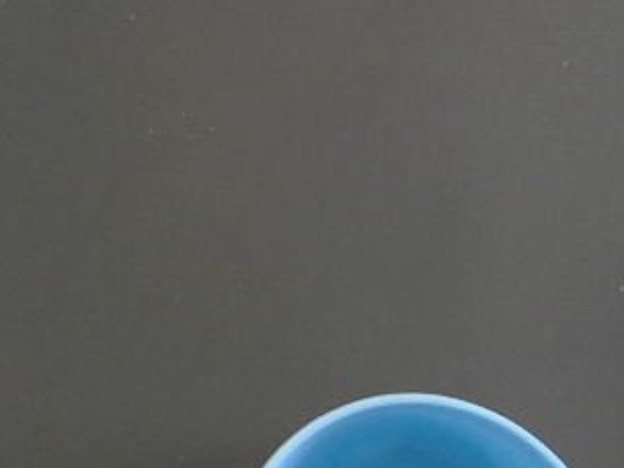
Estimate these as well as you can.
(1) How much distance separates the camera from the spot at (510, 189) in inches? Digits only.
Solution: 11.3
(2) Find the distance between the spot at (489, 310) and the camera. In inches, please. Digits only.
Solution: 11.1
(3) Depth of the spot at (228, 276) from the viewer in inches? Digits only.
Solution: 11.4
